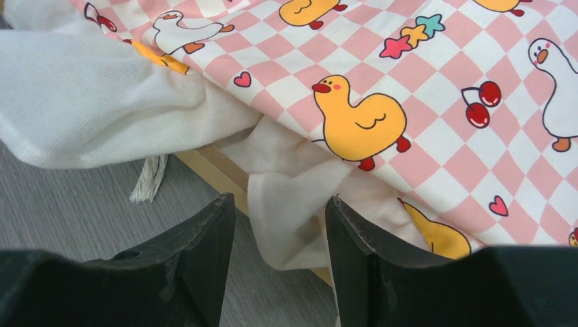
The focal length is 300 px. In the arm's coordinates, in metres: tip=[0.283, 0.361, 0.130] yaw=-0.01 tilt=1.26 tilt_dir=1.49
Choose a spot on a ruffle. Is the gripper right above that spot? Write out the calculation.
Ruffle: at (293, 205)
Spot straight below the gripper: (279, 202)
Offset right in the image ≈ 0.004 m
Offset up in the image ≈ -0.003 m
Image right, in the arm's axes = (cos(yaw), sin(yaw)) = (cos(-0.01), sin(-0.01)) = (1.000, -0.010)
Image up, in the arm's axes = (-sin(yaw), cos(yaw)) = (0.010, 1.000)
Move = offset right × image right + offset up × image up = 0.004 × (1.000, -0.010) + (-0.003) × (0.010, 1.000) = (0.004, -0.003) m
Goal = tip + move = (0.283, 0.361) + (0.004, -0.003) = (0.287, 0.358) m
Length of the move = √(0.004² + (-0.003)²) = 0.005 m
Lined up (within 0.02 m)? 0.005 < 0.02, so yes
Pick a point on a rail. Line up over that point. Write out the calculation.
Rail: at (219, 171)
Spot straight below the gripper: (279, 202)
Offset right in the image ≈ -0.031 m
Offset up in the image ≈ 0.020 m
Image right, in the arm's axes = (cos(yaw), sin(yaw)) = (cos(-0.01), sin(-0.01)) = (1.000, -0.010)
Image up, in the arm's axes = (-sin(yaw), cos(yaw)) = (0.010, 1.000)
Move = offset right × image right + offset up × image up = -0.031 × (1.000, -0.010) + 0.020 × (0.010, 1.000) = (-0.031, 0.020) m
Goal = tip + move = (0.283, 0.361) + (-0.031, 0.020) = (0.252, 0.381) m
Length of the move = √((-0.031)² + 0.020²) = 0.037 m
Already lined up (within 0.02 m)? 0.037 ≥ 0.02, so no
